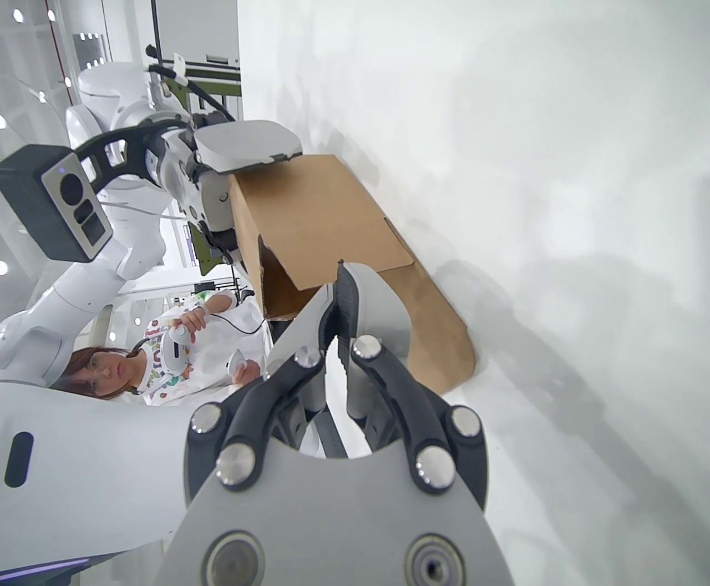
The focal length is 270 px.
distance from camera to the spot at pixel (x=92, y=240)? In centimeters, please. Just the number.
17.3
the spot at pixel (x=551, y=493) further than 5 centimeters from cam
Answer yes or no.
Yes.
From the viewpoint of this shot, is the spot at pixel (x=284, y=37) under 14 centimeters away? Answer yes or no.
No.
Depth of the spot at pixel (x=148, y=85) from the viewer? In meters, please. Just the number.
0.214
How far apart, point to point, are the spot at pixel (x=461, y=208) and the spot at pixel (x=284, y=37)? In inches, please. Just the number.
11.8
